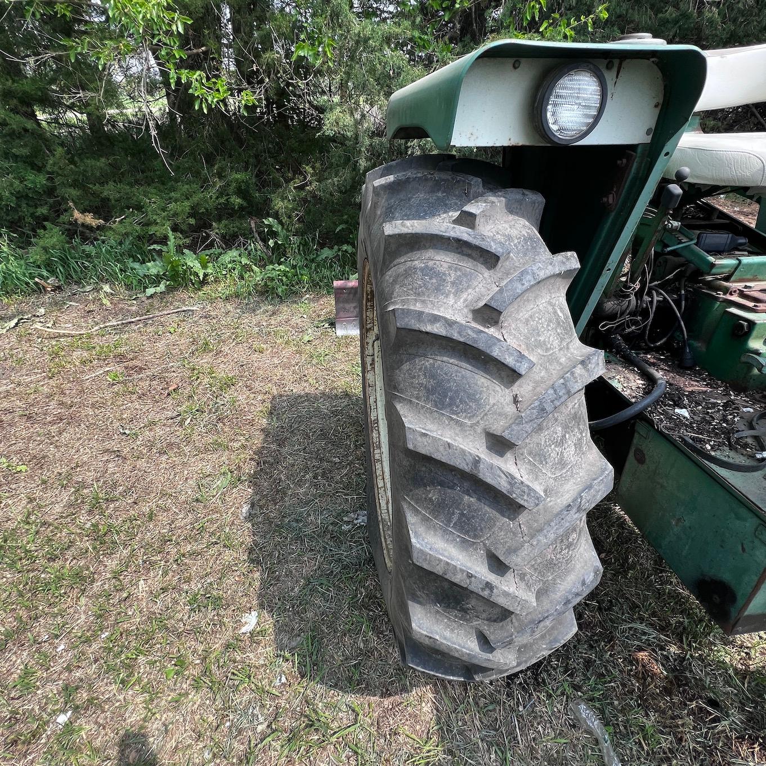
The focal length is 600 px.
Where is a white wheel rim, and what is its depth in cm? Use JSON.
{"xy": [377, 413], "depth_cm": 176.0}
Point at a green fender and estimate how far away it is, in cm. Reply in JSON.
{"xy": [643, 173], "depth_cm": 119.7}
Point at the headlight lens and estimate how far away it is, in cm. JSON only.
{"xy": [571, 103], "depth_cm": 104.2}
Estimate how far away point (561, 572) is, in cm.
100.8
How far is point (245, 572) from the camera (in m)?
1.809
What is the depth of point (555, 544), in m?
0.991
